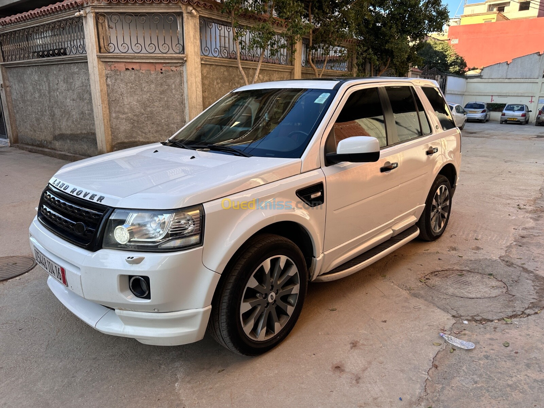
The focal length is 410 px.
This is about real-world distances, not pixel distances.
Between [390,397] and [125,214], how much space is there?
1935 mm

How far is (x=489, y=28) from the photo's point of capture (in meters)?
41.2

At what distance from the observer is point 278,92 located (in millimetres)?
3697

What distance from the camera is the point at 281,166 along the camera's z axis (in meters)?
2.80

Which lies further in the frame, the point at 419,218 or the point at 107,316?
the point at 419,218

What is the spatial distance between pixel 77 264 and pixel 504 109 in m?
33.5

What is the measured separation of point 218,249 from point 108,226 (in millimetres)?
651

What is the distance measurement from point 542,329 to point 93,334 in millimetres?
3493

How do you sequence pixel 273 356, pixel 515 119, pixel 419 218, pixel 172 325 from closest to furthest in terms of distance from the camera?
pixel 172 325
pixel 273 356
pixel 419 218
pixel 515 119

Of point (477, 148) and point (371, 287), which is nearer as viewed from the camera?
point (371, 287)

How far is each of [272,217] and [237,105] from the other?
166 cm

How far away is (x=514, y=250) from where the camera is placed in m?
4.83

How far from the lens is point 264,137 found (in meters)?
3.23

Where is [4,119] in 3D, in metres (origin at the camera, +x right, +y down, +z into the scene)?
(-8.38, -2.64, 12.69)

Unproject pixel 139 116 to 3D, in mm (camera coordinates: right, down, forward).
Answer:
(-2997, -1994, 9203)

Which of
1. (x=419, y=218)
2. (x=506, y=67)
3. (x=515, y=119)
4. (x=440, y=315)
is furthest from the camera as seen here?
(x=506, y=67)

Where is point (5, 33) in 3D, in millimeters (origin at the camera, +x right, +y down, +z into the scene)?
(-7564, -4851, 11516)

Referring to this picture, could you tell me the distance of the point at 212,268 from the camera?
238cm

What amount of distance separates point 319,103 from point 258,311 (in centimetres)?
174

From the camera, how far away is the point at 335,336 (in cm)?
309

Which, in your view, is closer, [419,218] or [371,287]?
[371,287]

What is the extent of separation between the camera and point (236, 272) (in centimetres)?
250

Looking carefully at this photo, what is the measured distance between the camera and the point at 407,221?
4.25 meters
